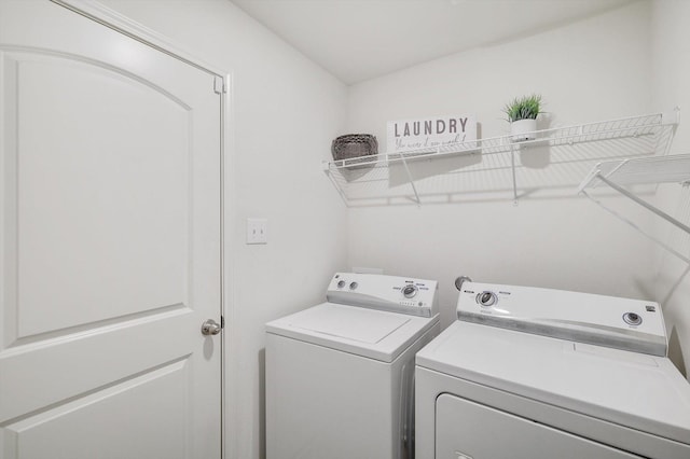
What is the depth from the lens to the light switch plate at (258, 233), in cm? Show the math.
Edge pixels: (257, 218), (257, 244)
Physical span parallel to the image plane ≈ 14.2 cm
Span in pixels = 244 − 218 = 26 px
Focal length ≈ 300 px
Distance from the camera = focal length × physical span / span in pixels = 300 × 14.2 / 26 = 163.8 cm
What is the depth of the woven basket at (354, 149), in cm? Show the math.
Edge pixels: (330, 149), (378, 149)
Physical span parallel to the image plane ≈ 32.6 cm
Span in pixels = 378 − 330 = 48 px
Distance from the camera = focal length × physical span / span in pixels = 300 × 32.6 / 48 = 203.8 cm
